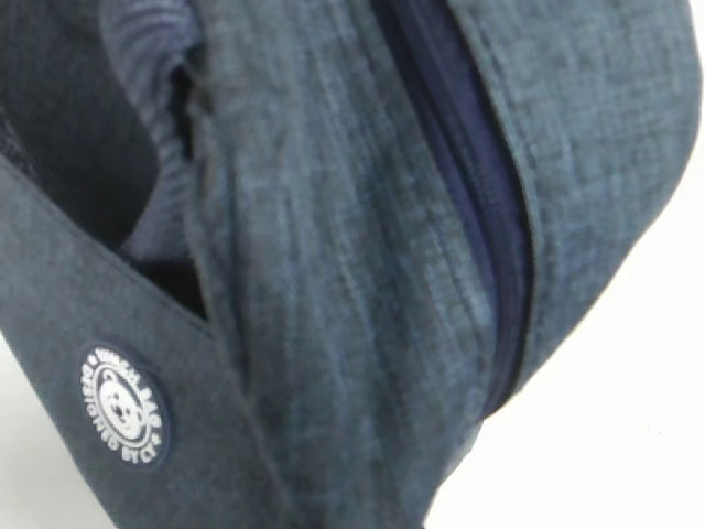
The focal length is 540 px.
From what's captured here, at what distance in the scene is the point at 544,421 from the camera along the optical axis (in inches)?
9.08

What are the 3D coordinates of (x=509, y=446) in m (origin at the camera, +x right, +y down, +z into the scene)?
(0.064, 0.082, 0.223)

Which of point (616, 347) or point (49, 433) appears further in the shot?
point (616, 347)

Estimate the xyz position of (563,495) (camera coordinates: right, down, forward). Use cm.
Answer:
(8.3, 9.8, 21.6)

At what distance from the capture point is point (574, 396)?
239mm

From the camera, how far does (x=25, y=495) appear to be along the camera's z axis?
19.2 centimetres

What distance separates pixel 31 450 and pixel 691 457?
263 millimetres

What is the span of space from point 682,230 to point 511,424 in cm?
15.4

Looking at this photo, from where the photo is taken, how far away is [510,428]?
0.227m

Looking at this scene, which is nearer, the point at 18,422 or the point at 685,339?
the point at 18,422

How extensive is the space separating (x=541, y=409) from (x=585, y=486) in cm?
3.3

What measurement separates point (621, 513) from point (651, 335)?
3.34 inches

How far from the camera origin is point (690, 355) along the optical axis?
0.840 feet

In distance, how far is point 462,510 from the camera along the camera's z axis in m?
0.208

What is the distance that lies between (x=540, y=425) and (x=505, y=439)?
0.057ft

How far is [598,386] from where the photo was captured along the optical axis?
243 millimetres

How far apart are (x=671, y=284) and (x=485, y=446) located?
0.135m

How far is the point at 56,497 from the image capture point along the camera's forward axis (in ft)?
0.633

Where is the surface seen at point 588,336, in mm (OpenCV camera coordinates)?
(111, 42, 256)

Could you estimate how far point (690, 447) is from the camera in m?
0.233
